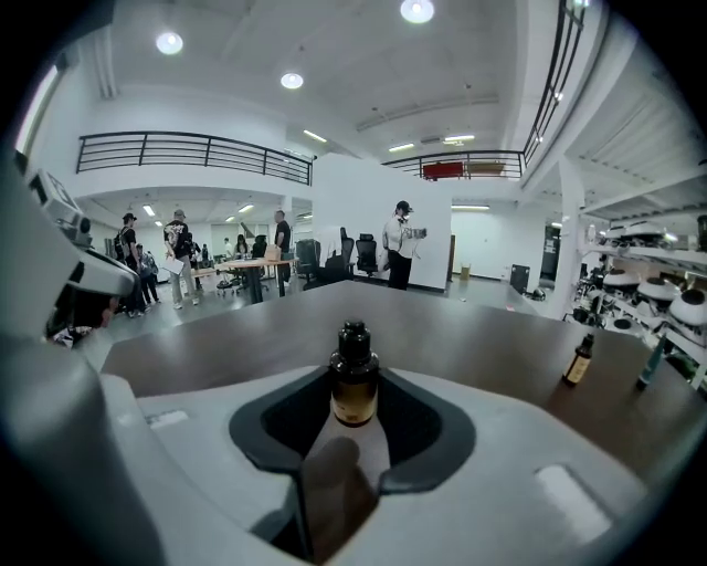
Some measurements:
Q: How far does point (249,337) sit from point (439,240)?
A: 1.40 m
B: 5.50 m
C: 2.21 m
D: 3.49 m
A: D: 3.49 m
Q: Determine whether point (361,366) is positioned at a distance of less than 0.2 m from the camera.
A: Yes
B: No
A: A: Yes
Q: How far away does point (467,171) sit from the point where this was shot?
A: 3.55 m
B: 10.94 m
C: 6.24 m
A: A: 3.55 m
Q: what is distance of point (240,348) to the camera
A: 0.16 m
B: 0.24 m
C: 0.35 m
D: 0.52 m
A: B: 0.24 m
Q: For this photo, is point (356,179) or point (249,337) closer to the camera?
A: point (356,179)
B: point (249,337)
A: B: point (249,337)
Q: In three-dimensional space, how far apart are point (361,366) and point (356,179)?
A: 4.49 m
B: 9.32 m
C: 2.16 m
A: A: 4.49 m
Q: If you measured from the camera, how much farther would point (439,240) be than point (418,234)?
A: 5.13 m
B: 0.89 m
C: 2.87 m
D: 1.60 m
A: B: 0.89 m
